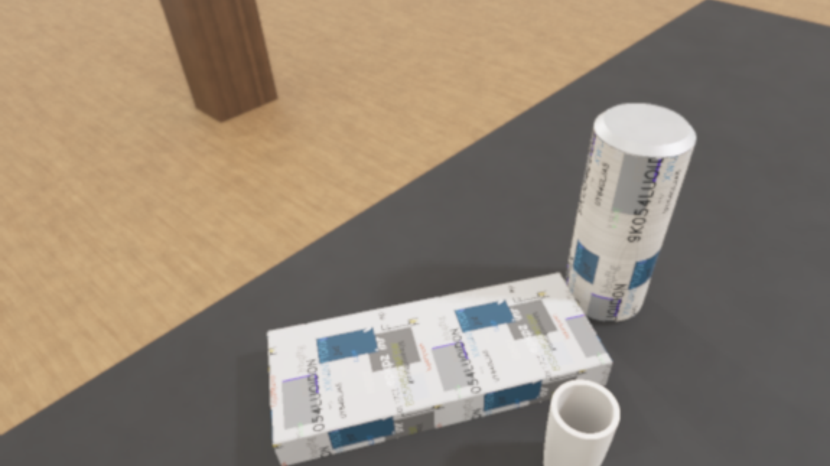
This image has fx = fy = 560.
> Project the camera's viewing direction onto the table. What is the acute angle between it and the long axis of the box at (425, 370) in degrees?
80 degrees
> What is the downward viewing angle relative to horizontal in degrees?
40 degrees
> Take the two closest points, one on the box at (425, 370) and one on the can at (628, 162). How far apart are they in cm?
0.5cm
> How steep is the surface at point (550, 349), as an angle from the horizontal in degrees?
0 degrees
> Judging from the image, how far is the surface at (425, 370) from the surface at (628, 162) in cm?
15.6cm
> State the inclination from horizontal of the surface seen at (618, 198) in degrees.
90 degrees
